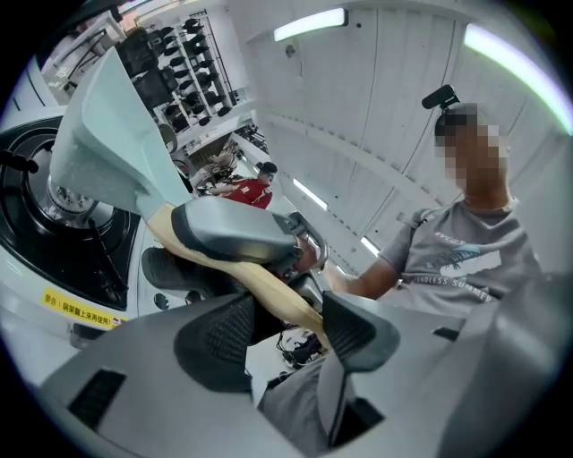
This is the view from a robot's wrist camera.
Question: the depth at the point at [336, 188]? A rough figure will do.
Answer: 283 centimeters

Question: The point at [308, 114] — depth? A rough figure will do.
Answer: 203 centimeters

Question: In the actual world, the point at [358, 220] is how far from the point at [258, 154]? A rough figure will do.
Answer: 477 centimeters

